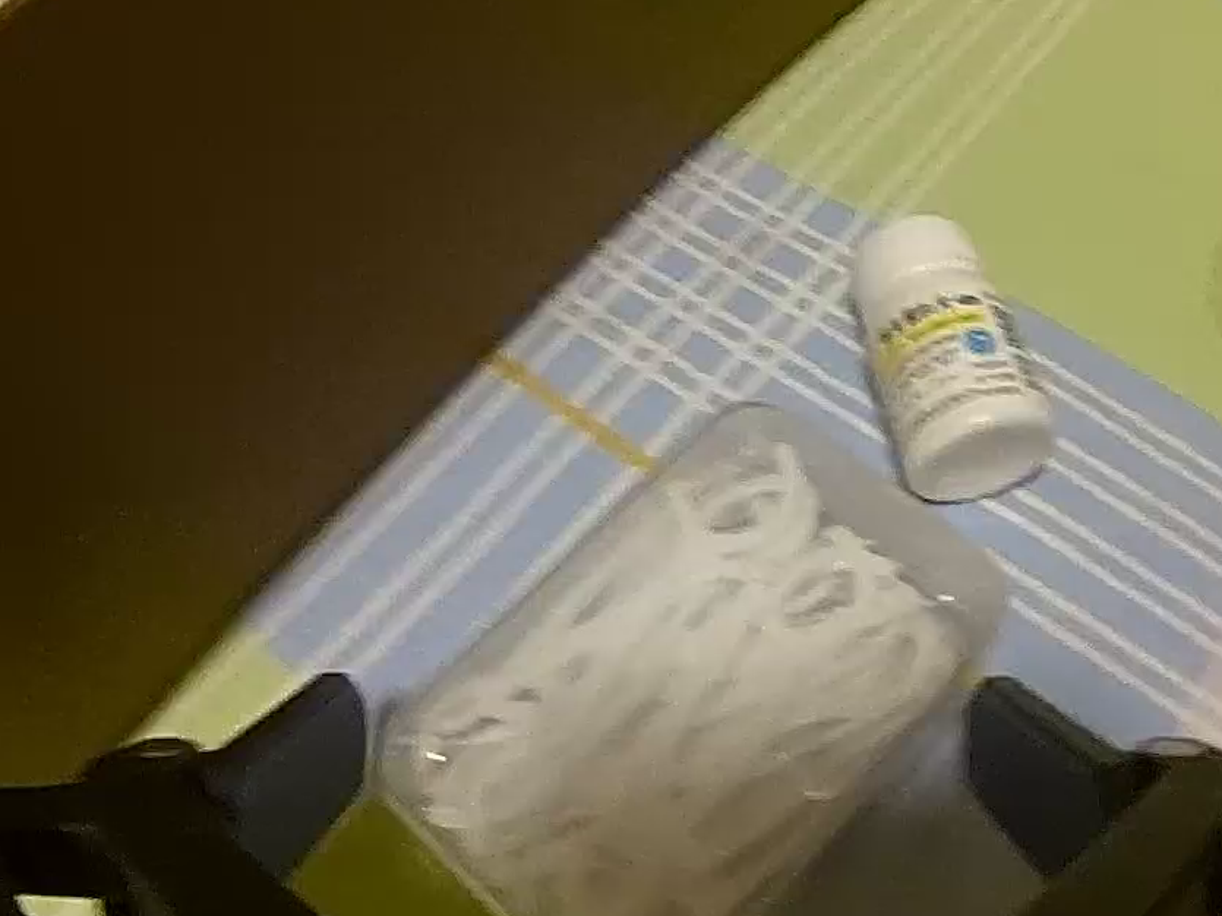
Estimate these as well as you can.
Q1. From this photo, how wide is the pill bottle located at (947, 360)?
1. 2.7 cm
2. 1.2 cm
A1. 1.

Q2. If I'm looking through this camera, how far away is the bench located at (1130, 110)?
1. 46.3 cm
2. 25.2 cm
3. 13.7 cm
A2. 2.

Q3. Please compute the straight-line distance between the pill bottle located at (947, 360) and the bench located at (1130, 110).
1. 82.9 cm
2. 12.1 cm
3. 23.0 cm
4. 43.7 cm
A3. 2.

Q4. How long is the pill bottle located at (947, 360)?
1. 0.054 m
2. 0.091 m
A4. 1.

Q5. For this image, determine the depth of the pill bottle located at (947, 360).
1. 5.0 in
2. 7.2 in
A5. 2.

